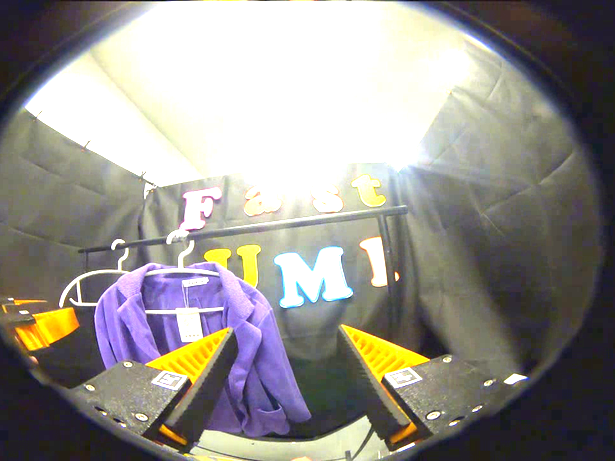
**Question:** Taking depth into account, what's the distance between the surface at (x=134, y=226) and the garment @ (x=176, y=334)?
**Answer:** 1122 mm.

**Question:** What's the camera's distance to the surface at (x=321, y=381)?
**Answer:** 735 mm.

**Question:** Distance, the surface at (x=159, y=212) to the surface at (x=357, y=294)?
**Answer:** 1322 mm.

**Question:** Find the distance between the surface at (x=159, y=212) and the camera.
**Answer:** 1097 mm.

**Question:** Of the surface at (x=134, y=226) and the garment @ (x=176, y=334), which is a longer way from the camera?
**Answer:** The surface at (x=134, y=226).

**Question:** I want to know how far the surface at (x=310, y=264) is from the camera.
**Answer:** 1010 mm.

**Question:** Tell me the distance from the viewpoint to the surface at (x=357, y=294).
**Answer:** 938 mm.

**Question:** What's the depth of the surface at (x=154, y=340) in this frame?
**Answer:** 261 mm.

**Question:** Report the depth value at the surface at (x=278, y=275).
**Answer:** 977 mm.

